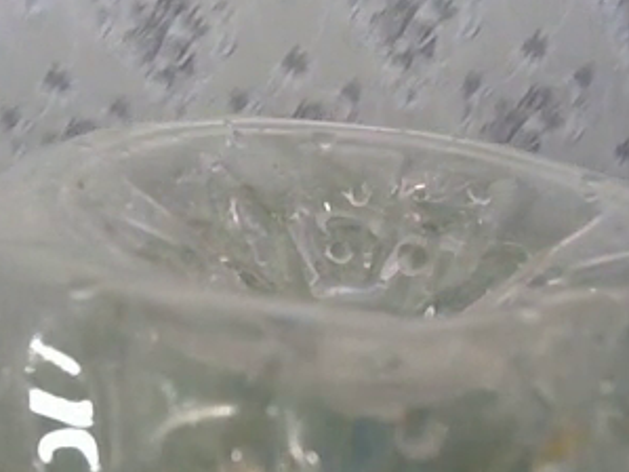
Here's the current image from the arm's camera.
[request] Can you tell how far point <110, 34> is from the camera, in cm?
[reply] Approximately 38.8 cm.
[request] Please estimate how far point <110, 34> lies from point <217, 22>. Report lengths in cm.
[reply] Approximately 5.1 cm.
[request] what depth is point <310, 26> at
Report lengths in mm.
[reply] Approximately 391 mm.
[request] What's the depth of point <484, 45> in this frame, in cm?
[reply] Approximately 40.3 cm.
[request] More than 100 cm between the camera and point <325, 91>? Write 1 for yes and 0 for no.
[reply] 0
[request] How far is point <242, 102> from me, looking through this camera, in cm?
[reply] Approximately 41.5 cm.
